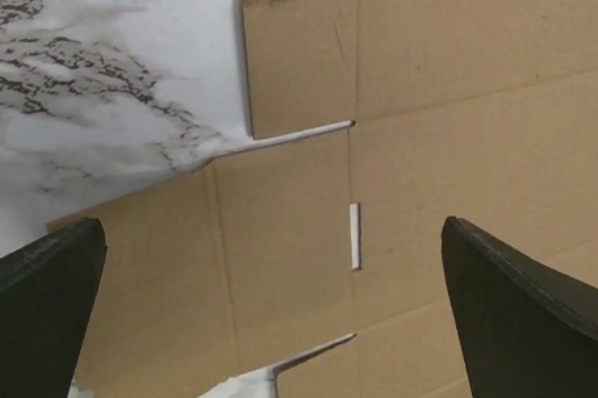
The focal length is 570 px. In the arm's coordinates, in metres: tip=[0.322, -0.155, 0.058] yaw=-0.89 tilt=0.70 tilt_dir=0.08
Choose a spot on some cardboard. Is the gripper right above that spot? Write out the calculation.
Cardboard: pixel (553, 95)
Spot straight below the gripper: (217, 178)
Offset right in the picture: about 0.150 m
Offset up in the picture: about 0.015 m
Picture right, in the arm's axes = (cos(yaw), sin(yaw)) = (cos(-0.89), sin(-0.89)) = (0.629, -0.777)
Picture up, in the arm's axes = (-sin(yaw), cos(yaw)) = (0.777, 0.629)
Move = offset right * picture right + offset up * picture up = 0.150 * (0.629, -0.777) + 0.015 * (0.777, 0.629) = (0.106, -0.107) m
Target = tip + move = (0.322, -0.155) + (0.106, -0.107) = (0.428, -0.262) m
Length of the move = sqrt(0.106^2 + (-0.107)^2) = 0.151 m
Lined up (within 0.02 m)? 0.151 >= 0.02, so no
